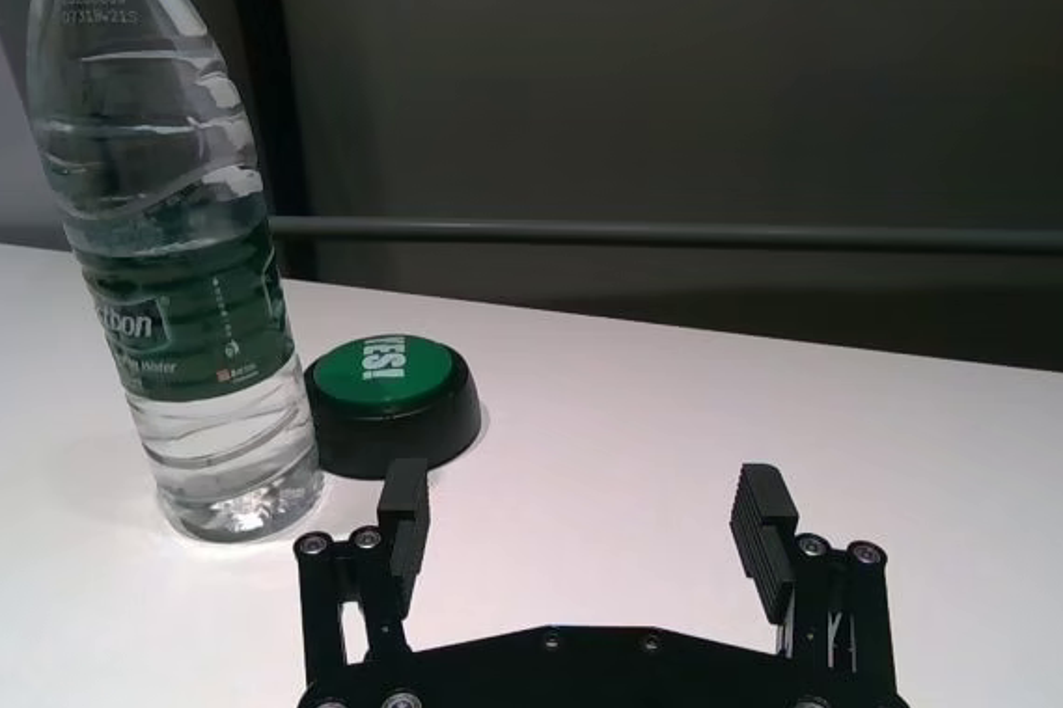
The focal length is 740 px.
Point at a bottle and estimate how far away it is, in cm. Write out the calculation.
Position in the image: (142, 131)
Opposite edges: (81, 261), (263, 198)
Span in the image = sqrt((263 - 81)^2 + (261 - 198)^2) = 193 px
True span: about 5.9 cm
Distance = focal length * true span / span in the image = 740 * 5.9 / 193 = 22.6 cm
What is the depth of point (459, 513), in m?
0.304
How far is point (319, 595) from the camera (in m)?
0.134
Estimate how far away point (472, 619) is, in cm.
25.5
